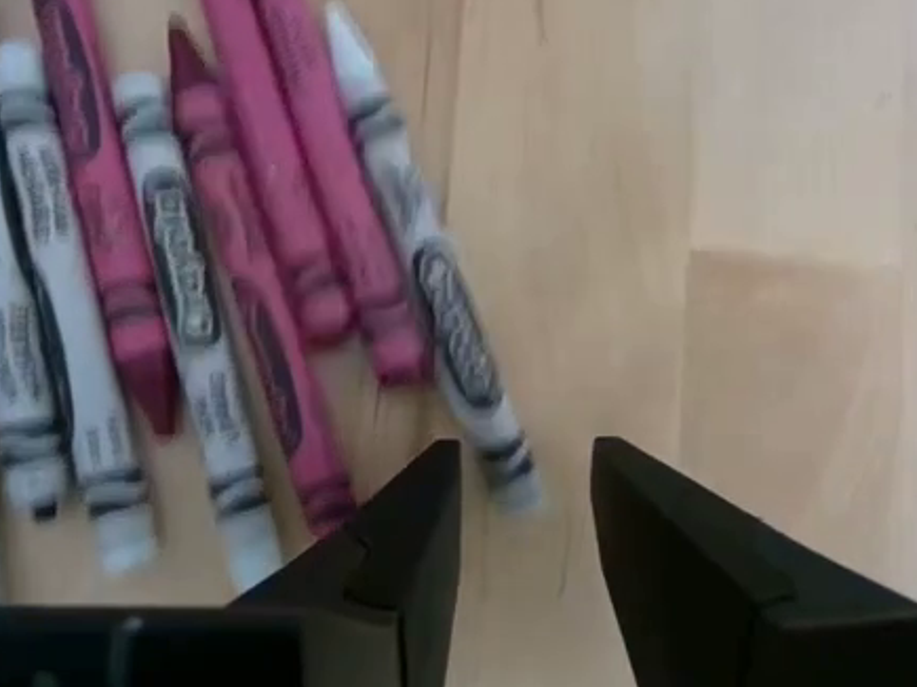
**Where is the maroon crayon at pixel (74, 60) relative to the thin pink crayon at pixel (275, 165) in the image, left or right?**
Left

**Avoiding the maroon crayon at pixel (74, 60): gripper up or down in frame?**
Down

